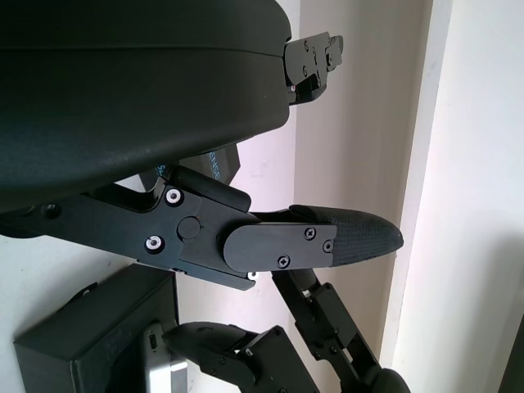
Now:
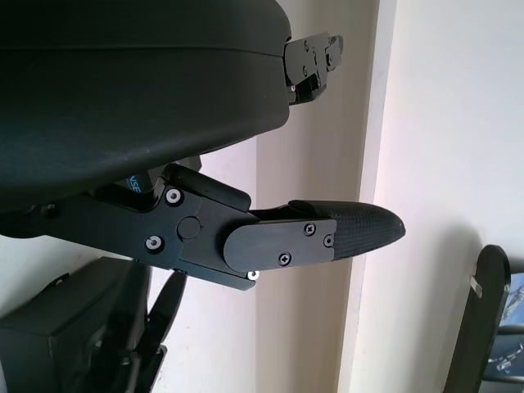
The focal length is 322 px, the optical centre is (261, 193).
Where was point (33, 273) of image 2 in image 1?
[59, 283]
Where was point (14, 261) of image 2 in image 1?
[39, 270]
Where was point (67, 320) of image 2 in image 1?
[92, 340]
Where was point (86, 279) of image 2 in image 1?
[114, 291]
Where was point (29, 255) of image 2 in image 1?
[55, 263]
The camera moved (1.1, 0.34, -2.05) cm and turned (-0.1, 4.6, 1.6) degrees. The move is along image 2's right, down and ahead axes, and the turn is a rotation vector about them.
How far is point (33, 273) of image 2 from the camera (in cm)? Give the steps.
Same point in image 1: (59, 283)
Lens distortion: small
Corrected for the turn = (59, 283) rotated by (0.1, -4.6, -1.6) degrees = (24, 294)
Shift in y = 294 - 273 = 21 px
Pixels from centre = 294 - 193 = 101 px
Depth = (focal length · move down - pixels from centre · move ahead) / shift = (322 · 0.34 - 101 · (-2.05)) / 21 = (109.48 - (-207.05)) / 21 = 316.53 / 21 = 15.1 cm
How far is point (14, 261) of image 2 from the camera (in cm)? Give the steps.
Same point in image 1: (39, 270)
Lens distortion: small
Corrected for the turn = (39, 270) rotated by (0.1, -4.6, -1.6) degrees = (1, 281)
Shift in y = 281 - 261 = 20 px
Pixels from centre = 281 - 193 = 88 px
Depth = (focal length · move down - pixels from centre · move ahead) / shift = (322 · 0.34 - 88 · (-2.05)) / 20 = (109.48 - (-180.4)) / 20 = 289.88 / 20 = 14.5 cm
